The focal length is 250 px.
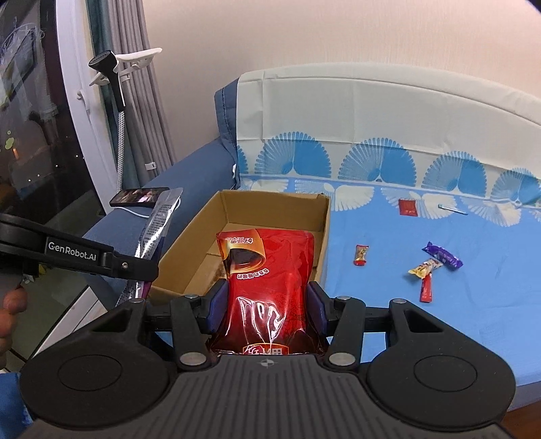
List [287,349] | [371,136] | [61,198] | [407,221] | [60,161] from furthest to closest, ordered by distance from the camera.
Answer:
[61,198], [60,161], [371,136], [407,221], [287,349]

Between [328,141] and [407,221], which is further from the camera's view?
[328,141]

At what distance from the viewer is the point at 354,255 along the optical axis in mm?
575

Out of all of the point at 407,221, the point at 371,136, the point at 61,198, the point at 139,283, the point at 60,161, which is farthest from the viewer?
the point at 61,198

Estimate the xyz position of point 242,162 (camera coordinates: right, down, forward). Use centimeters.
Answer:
(-9.4, -22.8, 89.1)

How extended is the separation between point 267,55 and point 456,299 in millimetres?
1024

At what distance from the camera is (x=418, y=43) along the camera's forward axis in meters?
0.626

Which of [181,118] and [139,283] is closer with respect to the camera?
[139,283]

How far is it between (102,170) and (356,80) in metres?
1.222

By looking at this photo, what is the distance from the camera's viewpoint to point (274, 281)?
0.142 m

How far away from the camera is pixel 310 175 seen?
866 millimetres

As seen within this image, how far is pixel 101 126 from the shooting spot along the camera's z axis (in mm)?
969

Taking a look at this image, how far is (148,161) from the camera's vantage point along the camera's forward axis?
3.272ft

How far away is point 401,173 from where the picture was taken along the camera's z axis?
75.9 cm

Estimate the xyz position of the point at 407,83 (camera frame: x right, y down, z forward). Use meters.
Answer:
(0.447, -0.457, 0.630)

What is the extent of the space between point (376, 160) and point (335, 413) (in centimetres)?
84.8

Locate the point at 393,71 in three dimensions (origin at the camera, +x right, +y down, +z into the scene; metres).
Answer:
(0.401, -0.499, 0.633)

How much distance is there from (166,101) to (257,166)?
2.182 feet

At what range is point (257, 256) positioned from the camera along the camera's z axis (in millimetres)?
158

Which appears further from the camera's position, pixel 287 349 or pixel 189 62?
pixel 189 62

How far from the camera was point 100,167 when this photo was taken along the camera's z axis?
3.511ft

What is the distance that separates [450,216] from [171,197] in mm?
762

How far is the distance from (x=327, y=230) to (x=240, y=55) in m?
0.855
